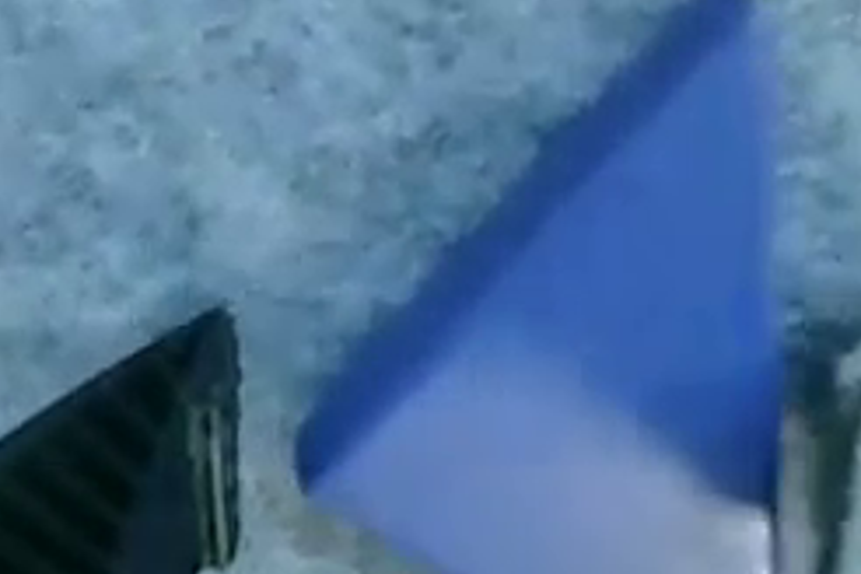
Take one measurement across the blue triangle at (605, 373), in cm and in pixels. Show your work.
Actual span: about 3.1 cm
Edge pixels: (342, 371), (783, 376)
Span in pixels = sqrt((783 - 342)^2 + (376 - 371)^2) = 441 px
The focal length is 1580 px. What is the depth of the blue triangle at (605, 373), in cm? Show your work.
Depth = focal length * actual span / span in pixels = 1580 * 3.1 / 441 = 11.1 cm
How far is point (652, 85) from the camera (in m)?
0.106
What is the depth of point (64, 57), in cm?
10.9
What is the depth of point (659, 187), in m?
0.107
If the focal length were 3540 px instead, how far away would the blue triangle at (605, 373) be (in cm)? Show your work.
Depth = focal length * actual span / span in pixels = 3540 * 3.1 / 441 = 24.9 cm
